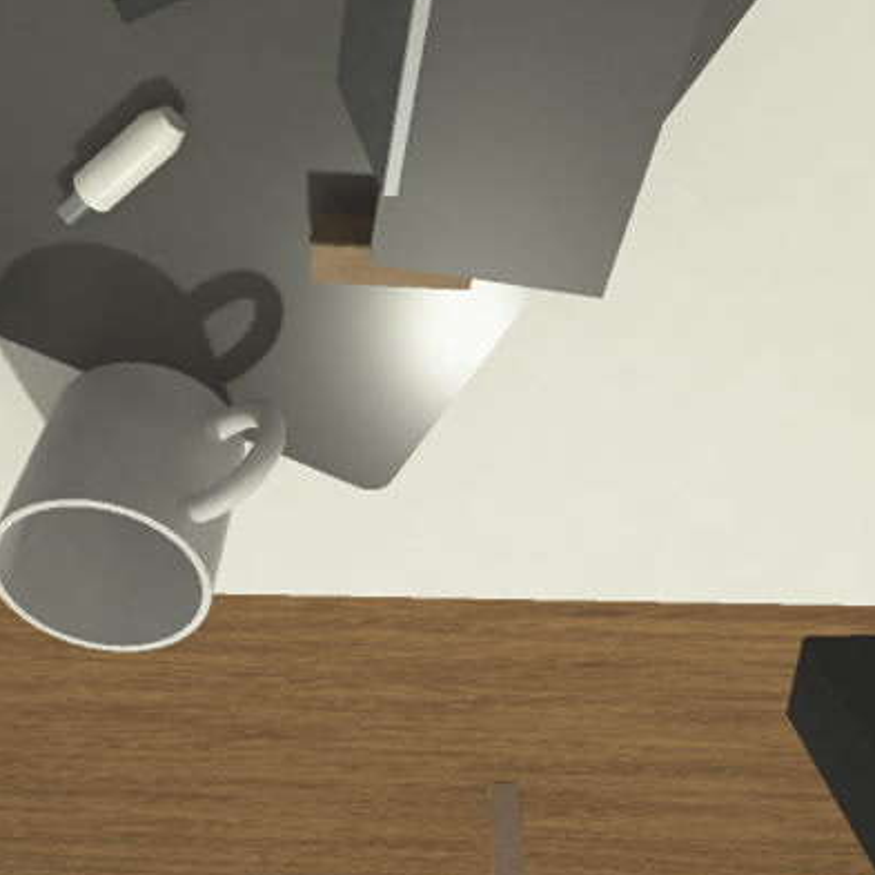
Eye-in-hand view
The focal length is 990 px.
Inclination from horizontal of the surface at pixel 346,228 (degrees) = 90
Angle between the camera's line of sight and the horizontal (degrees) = 49
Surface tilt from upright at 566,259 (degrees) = 90
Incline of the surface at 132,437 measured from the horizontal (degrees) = 90
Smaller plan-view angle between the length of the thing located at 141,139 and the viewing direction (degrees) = 52
